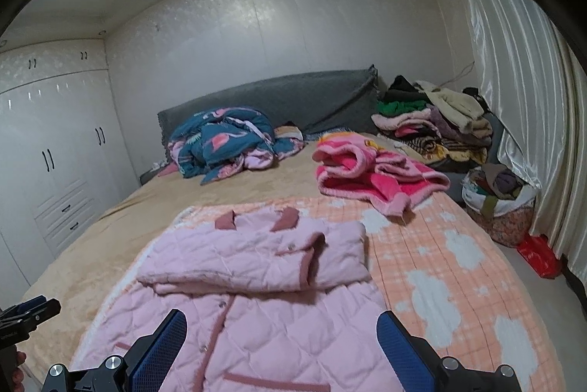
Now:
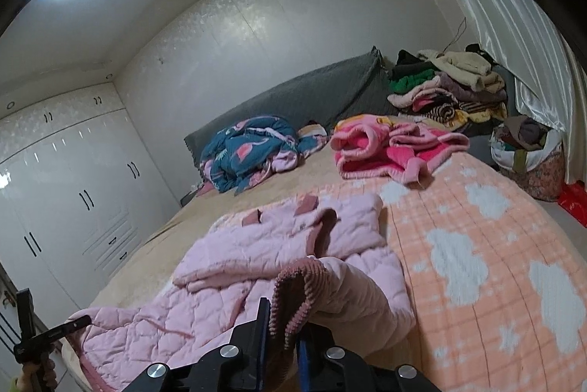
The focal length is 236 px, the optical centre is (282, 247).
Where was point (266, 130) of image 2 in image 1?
[246, 123]
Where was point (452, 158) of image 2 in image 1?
[433, 197]
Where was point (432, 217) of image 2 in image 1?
[413, 257]
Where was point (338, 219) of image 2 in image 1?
[326, 245]
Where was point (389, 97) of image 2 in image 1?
[373, 116]
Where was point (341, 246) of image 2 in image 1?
[331, 275]
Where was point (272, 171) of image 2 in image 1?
[244, 167]
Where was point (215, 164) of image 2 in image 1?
[185, 147]
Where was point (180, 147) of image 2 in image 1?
[150, 121]
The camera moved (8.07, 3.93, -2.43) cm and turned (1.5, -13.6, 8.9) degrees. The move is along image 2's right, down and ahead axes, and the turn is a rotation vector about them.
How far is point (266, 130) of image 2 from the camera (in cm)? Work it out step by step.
In image 1: (246, 123)
Lens distortion: too large to triangulate
Estimated depth ≈ 146.3 cm
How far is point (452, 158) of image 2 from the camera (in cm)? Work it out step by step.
In image 1: (433, 197)
Lens distortion: too large to triangulate
Estimated depth ≈ 54.6 cm
